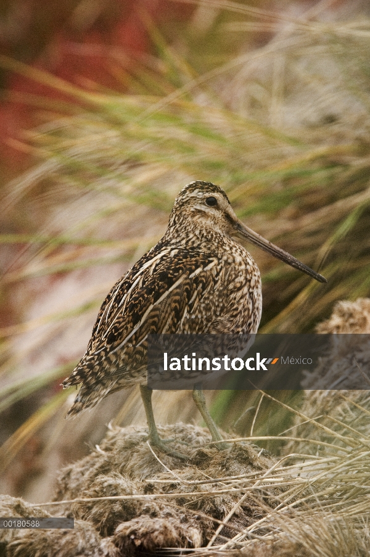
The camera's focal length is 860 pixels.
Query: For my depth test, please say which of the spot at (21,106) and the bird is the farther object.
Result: spot at (21,106)
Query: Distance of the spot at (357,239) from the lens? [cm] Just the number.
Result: 64.4
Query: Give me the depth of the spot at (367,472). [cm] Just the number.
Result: 50.2
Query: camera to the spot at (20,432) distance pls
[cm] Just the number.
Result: 61.2
